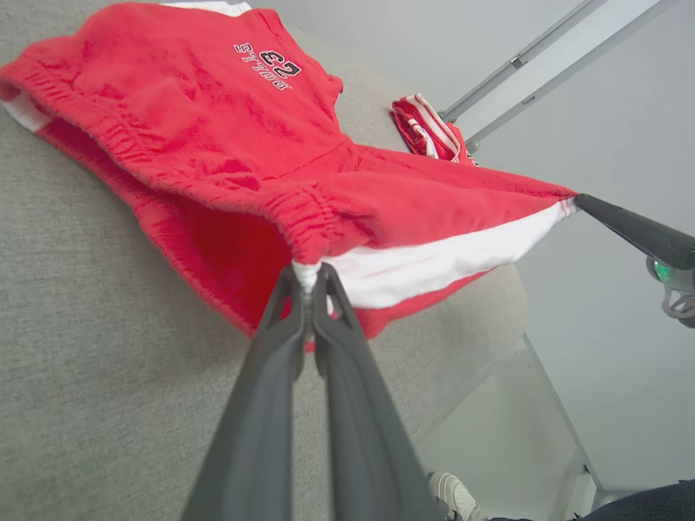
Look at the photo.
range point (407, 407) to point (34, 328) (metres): 0.240
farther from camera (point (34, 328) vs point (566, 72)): point (566, 72)
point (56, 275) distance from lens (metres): 0.147
